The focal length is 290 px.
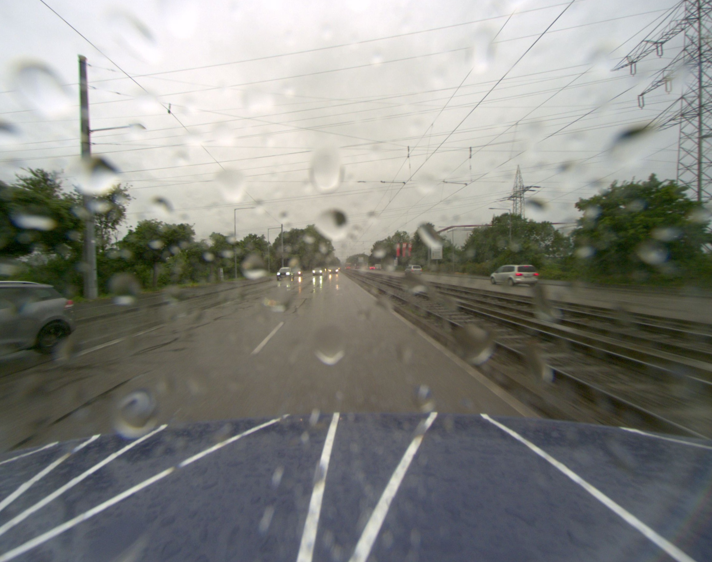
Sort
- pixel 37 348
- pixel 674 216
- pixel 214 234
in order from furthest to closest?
pixel 214 234
pixel 674 216
pixel 37 348

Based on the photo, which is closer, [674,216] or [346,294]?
[346,294]

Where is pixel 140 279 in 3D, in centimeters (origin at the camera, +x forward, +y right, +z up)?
(2040, -1623, 11)

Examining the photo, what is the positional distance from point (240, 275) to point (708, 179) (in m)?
54.6

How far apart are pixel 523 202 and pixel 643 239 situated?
55.4 metres

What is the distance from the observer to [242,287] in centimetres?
2429

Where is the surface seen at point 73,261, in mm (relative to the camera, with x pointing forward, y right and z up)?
(16105, -17058, 1160)

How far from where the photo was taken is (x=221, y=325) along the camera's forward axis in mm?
8429

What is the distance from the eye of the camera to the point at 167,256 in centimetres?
1878

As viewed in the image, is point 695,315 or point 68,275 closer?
point 695,315

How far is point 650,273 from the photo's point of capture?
71.5 feet

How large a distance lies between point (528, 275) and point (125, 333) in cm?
2264

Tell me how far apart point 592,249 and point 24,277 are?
38.0m

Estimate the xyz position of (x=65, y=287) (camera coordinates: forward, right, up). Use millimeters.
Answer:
(15722, -17157, -382)

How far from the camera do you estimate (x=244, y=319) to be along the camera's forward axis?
931 centimetres

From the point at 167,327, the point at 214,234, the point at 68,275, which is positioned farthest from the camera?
the point at 214,234

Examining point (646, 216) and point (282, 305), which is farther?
point (646, 216)

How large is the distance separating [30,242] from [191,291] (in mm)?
9764

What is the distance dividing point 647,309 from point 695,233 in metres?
16.2

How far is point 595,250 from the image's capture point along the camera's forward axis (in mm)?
24754

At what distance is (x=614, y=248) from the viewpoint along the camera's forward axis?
2172 centimetres

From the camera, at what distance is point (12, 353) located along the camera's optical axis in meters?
4.59

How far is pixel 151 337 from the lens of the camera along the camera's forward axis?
6.99 m
